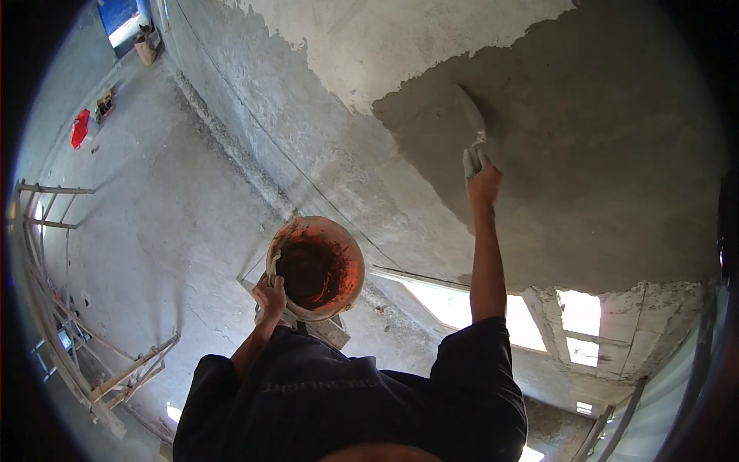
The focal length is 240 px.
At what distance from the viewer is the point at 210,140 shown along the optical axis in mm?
2019

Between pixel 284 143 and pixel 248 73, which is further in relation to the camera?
pixel 284 143

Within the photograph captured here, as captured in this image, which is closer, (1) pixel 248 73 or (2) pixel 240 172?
(1) pixel 248 73

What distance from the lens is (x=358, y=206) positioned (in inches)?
52.14

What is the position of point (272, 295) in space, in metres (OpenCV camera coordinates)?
(-0.240, 0.154, 0.516)

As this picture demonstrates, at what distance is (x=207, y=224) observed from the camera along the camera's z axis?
2.028m

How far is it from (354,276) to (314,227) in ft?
0.633

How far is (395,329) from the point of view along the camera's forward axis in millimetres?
2983

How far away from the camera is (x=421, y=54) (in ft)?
1.385

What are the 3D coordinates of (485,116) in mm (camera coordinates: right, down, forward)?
(252, -258, 448)

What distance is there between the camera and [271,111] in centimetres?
112.9

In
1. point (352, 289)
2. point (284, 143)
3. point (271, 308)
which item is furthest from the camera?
point (284, 143)

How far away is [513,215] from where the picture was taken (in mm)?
626

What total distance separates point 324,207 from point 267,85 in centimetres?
99.9

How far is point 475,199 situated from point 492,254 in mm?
114

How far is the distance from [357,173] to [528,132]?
78.6cm

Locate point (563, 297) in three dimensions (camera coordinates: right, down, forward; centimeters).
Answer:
(82.9, 29.0, 75.9)

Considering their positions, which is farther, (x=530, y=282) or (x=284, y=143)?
(x=284, y=143)

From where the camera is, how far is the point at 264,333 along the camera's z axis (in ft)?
1.481

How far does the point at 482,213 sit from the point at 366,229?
1.093m

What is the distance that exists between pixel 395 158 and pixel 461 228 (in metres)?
0.359

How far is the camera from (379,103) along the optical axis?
25.38 inches

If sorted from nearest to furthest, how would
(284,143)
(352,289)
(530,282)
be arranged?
1. (352,289)
2. (530,282)
3. (284,143)
